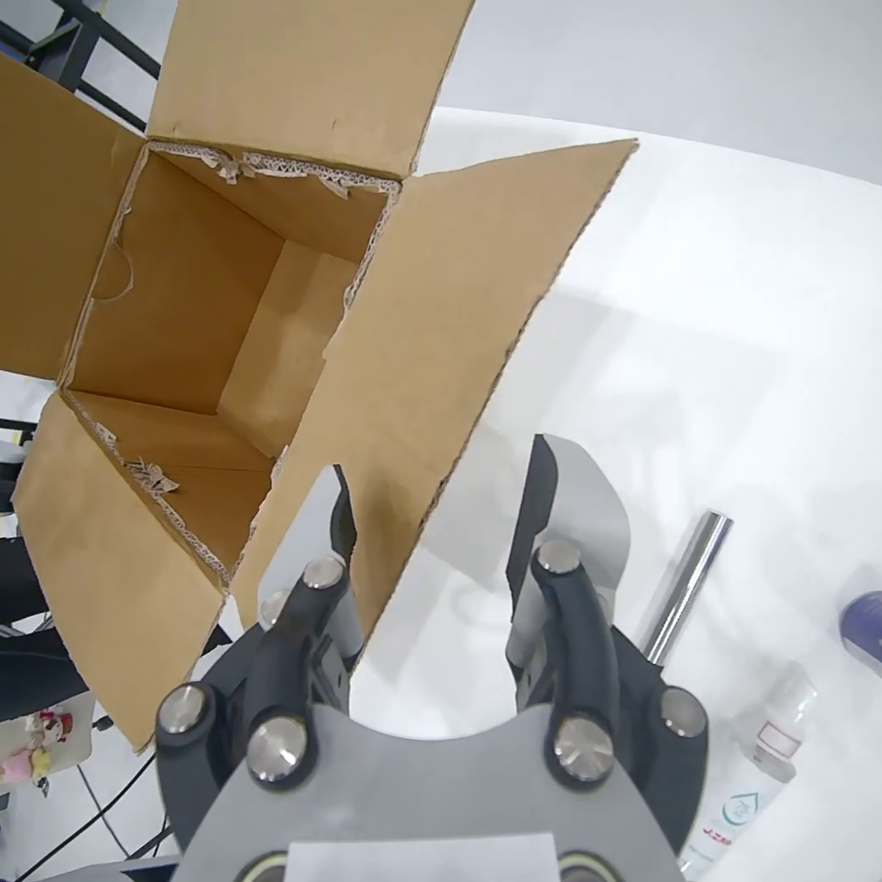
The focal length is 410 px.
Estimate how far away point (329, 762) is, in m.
0.060
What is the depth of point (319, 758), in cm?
6.0
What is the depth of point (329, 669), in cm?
7.7
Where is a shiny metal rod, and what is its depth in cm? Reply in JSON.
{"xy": [713, 525], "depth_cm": 24.9}
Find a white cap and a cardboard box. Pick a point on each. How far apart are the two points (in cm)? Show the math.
White cap: at (789, 701), depth ≈ 21.6 cm
Cardboard box: at (229, 289), depth ≈ 43.9 cm
Offset across the image ≈ 53.5 cm
Depth offset = 43.9 - 21.6 = 22.3 cm
Total distance = √(offset across the image² + depth offset²) = √(53.5² + 22.3²) = 58.0 cm
